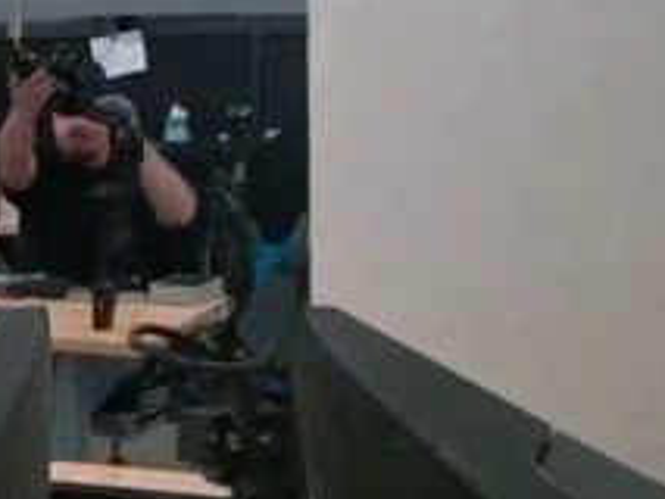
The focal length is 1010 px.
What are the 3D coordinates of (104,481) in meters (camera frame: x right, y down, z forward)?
(-0.204, 0.208, 0.895)

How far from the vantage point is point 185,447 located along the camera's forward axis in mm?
607

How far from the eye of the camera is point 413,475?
0.08 m

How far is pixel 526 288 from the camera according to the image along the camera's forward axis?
277mm

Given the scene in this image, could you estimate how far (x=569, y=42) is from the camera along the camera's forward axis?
10.38 inches

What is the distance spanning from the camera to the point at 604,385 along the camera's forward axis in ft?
0.90

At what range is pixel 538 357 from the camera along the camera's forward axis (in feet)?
0.92

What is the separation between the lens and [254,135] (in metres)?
4.73

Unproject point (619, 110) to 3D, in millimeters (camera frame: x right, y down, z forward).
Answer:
(66, -34, 264)

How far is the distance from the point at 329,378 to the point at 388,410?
0.01m

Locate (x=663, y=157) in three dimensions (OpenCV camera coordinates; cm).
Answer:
(7.6, -2.3, 26.3)

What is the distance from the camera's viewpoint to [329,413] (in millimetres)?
97

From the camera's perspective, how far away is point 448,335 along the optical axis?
288 mm

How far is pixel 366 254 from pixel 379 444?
0.699ft
